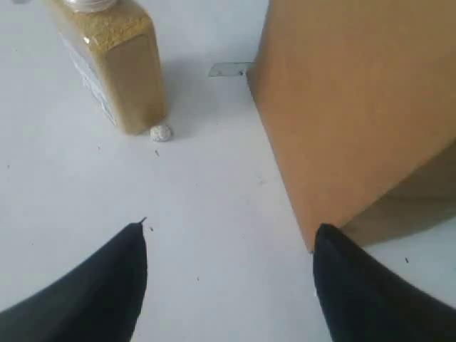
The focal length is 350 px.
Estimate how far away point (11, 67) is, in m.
0.373
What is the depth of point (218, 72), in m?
0.398
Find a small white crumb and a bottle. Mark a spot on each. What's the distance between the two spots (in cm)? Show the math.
Small white crumb: pixel (160, 133), depth ≈ 33.8 cm
Bottle: pixel (108, 35), depth ≈ 24.3 cm
Gap across the image ≈ 6.4 cm
Depth gap = 33.8 − 24.3 = 9.5 cm
Distance = √(gap across the image² + depth gap²) = √(6.4² + 9.5²) = 11.5 cm
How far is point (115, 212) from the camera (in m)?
0.309
